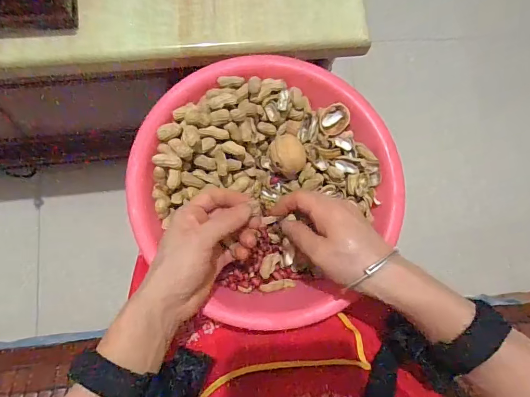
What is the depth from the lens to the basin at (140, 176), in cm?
38.0
